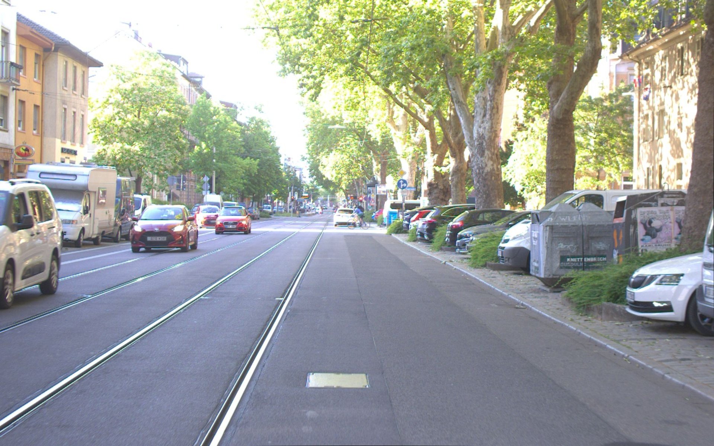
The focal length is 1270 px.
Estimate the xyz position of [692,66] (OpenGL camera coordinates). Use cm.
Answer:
(1684, 753, -6358)

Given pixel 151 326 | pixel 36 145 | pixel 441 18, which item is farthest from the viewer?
pixel 36 145

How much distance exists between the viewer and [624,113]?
75.7m

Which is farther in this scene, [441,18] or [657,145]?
[657,145]

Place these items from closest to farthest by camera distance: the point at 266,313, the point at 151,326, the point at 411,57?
1. the point at 151,326
2. the point at 266,313
3. the point at 411,57

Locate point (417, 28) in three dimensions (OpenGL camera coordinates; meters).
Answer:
(2.64, 7.89, -53.13)

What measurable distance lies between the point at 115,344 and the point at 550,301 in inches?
380

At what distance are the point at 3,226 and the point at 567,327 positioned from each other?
312 inches

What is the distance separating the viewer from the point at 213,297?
20063 mm

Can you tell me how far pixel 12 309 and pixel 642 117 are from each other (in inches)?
2475

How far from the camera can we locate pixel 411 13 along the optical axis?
189ft

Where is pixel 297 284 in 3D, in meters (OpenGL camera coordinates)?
(-1.05, -1.21, -23.40)

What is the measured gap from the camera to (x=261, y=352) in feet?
42.3

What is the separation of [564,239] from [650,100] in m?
50.6

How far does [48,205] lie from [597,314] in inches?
332

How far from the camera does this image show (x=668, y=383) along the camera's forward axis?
11890 millimetres

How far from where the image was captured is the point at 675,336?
603 inches

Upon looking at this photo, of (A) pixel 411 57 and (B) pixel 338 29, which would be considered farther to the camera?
(B) pixel 338 29

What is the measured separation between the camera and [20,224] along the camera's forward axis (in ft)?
59.3

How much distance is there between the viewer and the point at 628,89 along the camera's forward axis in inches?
3038

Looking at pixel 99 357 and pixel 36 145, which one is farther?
pixel 36 145

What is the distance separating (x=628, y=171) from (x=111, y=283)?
57138 mm

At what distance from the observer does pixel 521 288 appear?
24112 millimetres
